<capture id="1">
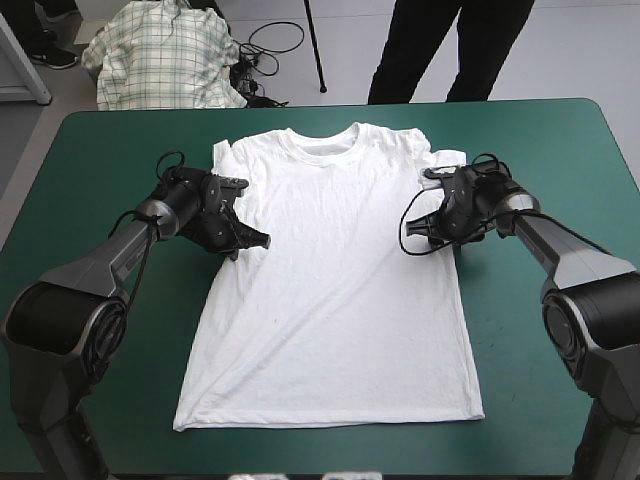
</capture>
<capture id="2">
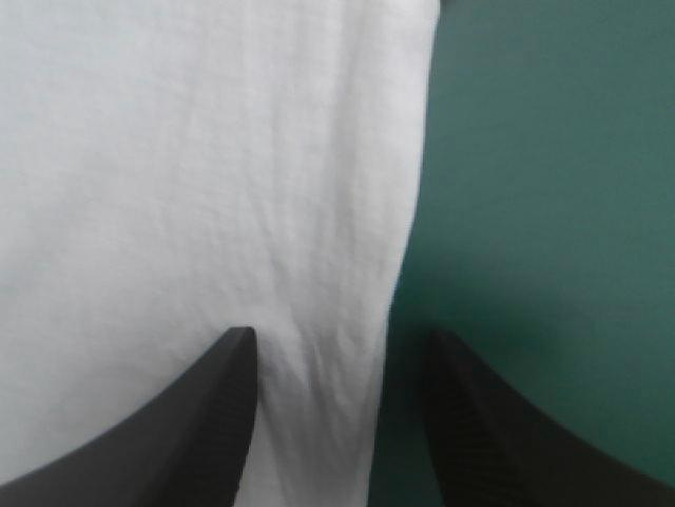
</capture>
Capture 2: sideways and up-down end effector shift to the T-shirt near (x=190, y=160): 0.03 metres left, 0.05 metres up
